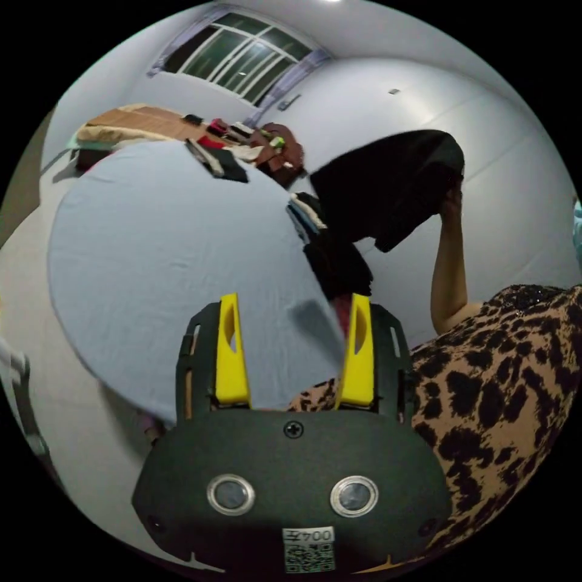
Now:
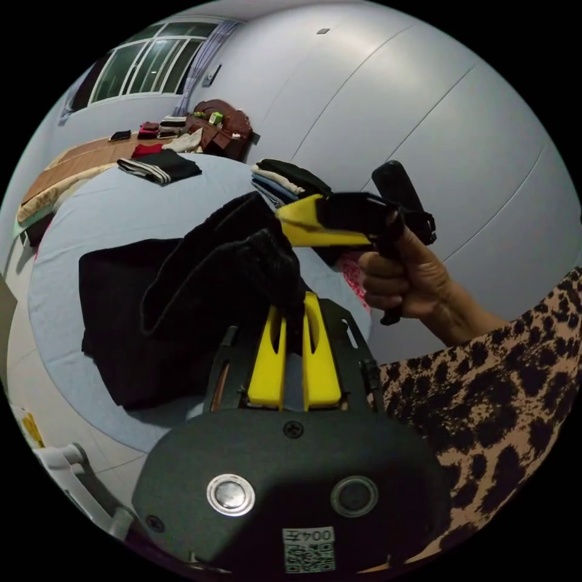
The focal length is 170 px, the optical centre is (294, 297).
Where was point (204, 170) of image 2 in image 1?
[251, 181]
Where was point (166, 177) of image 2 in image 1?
[220, 171]
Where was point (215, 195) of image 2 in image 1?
[252, 205]
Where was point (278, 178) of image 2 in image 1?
[309, 211]
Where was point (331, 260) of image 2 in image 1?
[330, 294]
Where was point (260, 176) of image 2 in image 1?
[295, 205]
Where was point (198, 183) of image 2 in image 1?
[243, 189]
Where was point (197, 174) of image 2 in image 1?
[245, 182]
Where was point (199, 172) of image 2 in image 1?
[247, 181]
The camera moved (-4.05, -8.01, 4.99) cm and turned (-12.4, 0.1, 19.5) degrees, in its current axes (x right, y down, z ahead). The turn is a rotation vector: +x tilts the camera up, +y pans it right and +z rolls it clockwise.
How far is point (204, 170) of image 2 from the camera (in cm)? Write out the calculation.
Match in image 1: (251, 181)
Lens distortion: too large to triangulate
Depth ≈ 69.0 cm
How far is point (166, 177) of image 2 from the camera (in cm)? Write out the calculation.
Match in image 1: (220, 171)
Lens distortion: too large to triangulate
Depth ≈ 48.5 cm
